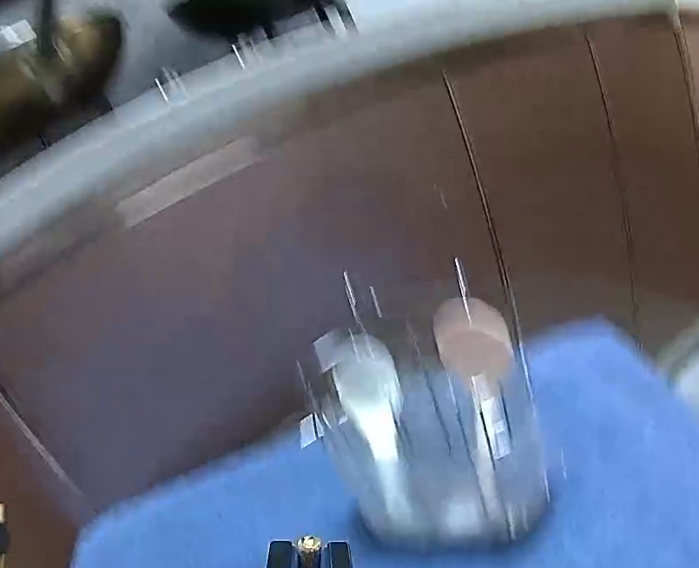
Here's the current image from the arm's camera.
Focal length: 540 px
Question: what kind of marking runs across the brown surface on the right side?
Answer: thin dark lines

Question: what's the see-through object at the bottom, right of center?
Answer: a clear cup

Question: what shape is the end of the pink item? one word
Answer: round

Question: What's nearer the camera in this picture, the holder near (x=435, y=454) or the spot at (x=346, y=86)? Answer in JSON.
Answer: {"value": "holder near (x=435, y=454)"}

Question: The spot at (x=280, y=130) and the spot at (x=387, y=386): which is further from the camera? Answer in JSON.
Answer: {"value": "spot at (x=280, y=130)"}

